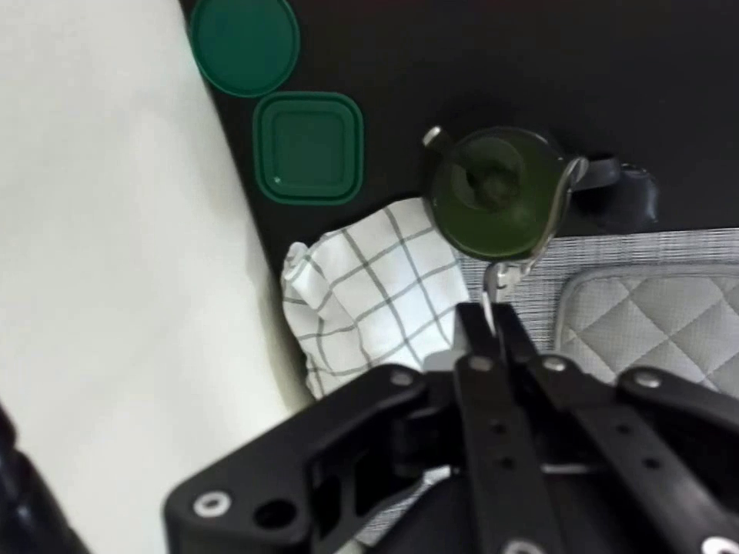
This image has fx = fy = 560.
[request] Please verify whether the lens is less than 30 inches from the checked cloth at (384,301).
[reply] yes
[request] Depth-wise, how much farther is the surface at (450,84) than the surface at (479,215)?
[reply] About 2.6 inches.
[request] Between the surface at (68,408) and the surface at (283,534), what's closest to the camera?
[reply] The surface at (283,534) is closest.
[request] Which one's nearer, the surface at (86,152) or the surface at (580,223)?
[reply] The surface at (86,152), I think.
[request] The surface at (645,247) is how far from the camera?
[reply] Somewhere near 18.1 inches.
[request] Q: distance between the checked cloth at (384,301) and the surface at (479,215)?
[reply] Just about 4.4 inches.
